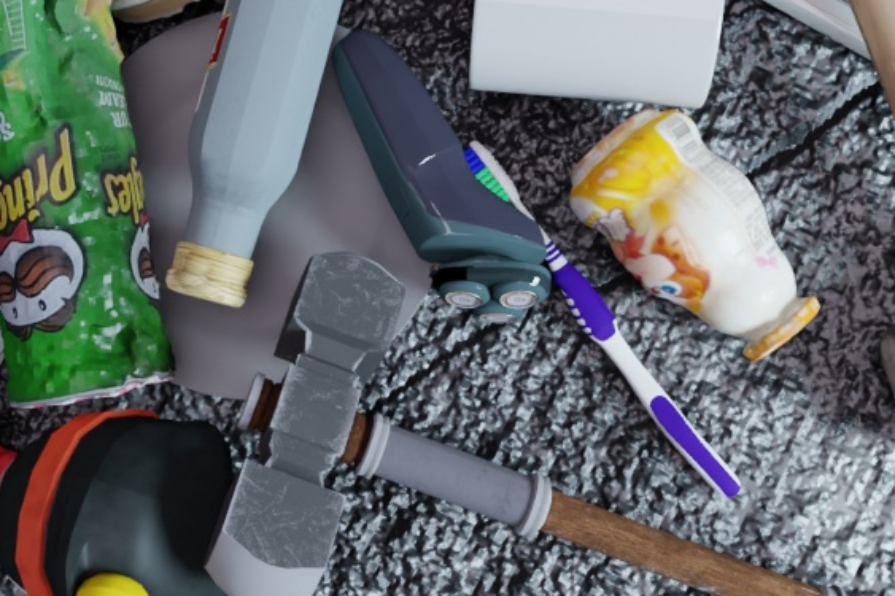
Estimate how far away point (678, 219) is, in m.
0.574
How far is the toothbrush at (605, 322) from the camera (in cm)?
63.1
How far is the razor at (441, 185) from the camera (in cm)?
62.4
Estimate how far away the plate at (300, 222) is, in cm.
66.3
